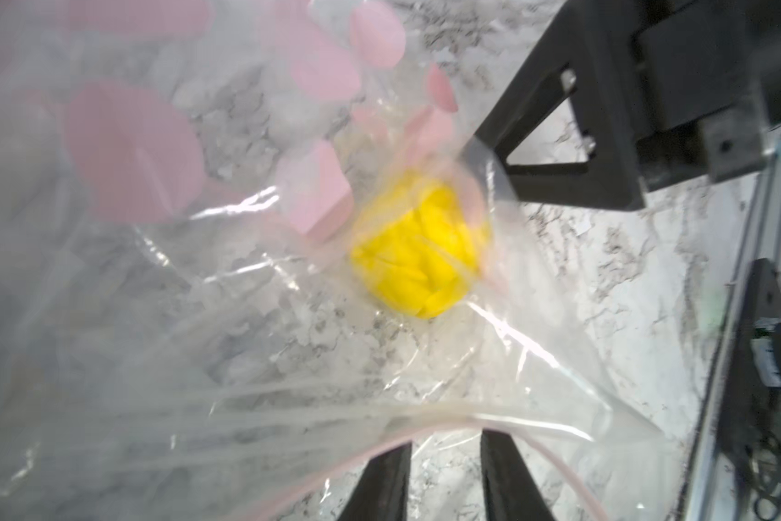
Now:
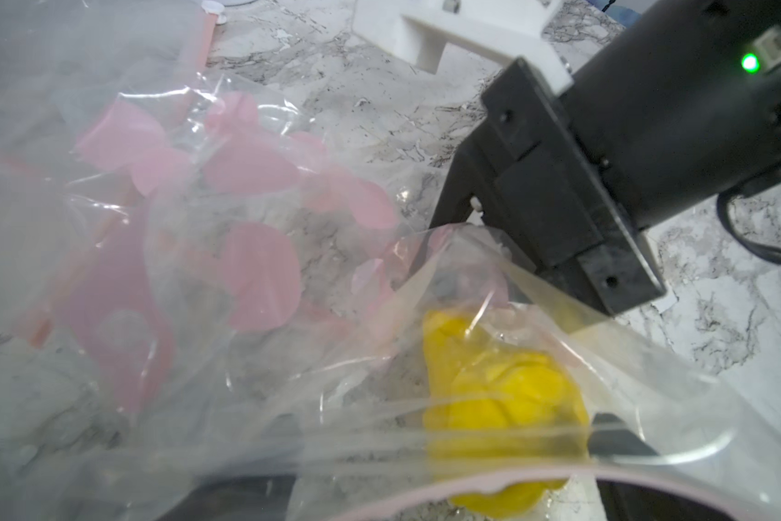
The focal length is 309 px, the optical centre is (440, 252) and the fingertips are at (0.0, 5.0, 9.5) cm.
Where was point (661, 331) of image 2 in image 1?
[576, 250]
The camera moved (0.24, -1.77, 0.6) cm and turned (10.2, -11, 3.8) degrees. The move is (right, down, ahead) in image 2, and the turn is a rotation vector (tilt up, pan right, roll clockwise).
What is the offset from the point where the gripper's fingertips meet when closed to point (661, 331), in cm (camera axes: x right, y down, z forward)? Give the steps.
Match in image 1: (576, 250)
Lens distortion: small, but non-square pixels can throw off triangulation
Estimated depth: about 19.3 cm
Right of the camera: about 13.8 cm
Down from the camera: about 4.6 cm
From the fingertips = (right, down, depth) - fingertips = (13.8, 4.6, 19.3) - (0.0, 5.0, 9.5) = (13.8, -0.4, 9.8) cm
Would closing now pinch that exact spot? no
